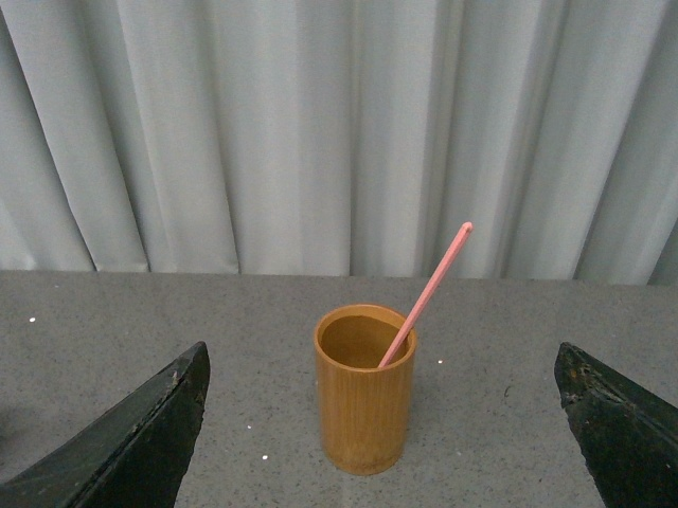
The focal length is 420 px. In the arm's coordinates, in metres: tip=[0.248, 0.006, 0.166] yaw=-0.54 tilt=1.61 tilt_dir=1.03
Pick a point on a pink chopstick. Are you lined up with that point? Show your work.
Pink chopstick: pixel (467, 227)
Spot straight below the gripper: below the image
Gap right in the image ≈ 0.078 m
Gap up in the image ≈ 0.189 m
Image right, in the arm's axes = (cos(yaw), sin(yaw)) = (cos(-0.54), sin(-0.54)) = (0.858, -0.514)
Image up, in the arm's axes = (-sin(yaw), cos(yaw)) = (0.514, 0.858)
Move = gap right · image right + gap up · image up = 0.078 · (0.858, -0.514) + 0.189 · (0.514, 0.858) = (0.164, 0.122) m
Target = tip + move = (0.248, 0.006) + (0.164, 0.122) = (0.412, 0.128) m
Length of the move = √(0.164² + 0.122²) = 0.204 m
Lined up (within 0.02 m)? 0.204 ≥ 0.02, so no
